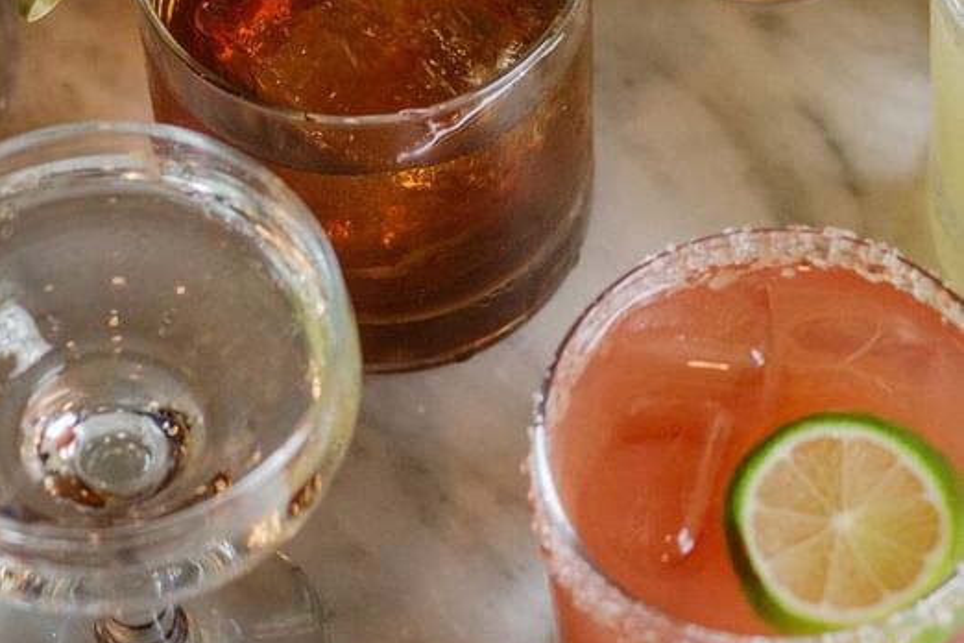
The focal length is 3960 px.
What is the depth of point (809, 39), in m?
0.825
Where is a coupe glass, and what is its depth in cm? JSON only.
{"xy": [124, 412], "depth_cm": 72.4}
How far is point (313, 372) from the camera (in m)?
0.690
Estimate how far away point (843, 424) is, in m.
0.689
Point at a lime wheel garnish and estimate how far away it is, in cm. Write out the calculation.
Location: (841, 521)
Edge pixels: (732, 553), (959, 486)
Apparent size = sqrt((959 - 732)^2 + (553 - 486)^2) = 237 px
Physical size: about 4.0 cm
Depth = focal length * physical size / apparent size = 3960 * 4.0 / 237 = 66.8 cm
